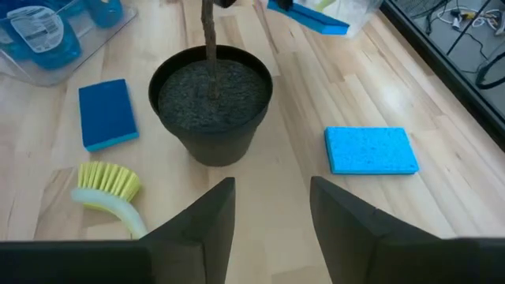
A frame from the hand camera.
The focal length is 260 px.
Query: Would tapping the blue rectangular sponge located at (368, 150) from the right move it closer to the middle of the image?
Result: yes
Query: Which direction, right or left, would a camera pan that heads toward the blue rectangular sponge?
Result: right
